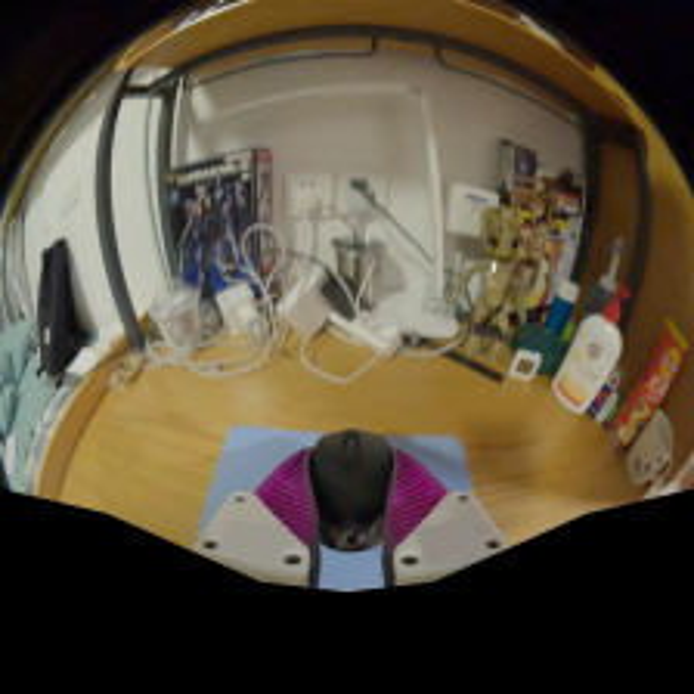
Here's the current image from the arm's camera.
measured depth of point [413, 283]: 51.9 cm
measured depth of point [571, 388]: 29.1 cm
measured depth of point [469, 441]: 28.1 cm
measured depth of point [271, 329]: 44.8 cm
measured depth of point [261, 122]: 34.4 cm
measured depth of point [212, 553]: 5.8 cm
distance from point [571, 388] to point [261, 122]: 68.1 cm
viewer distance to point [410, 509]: 9.2 cm
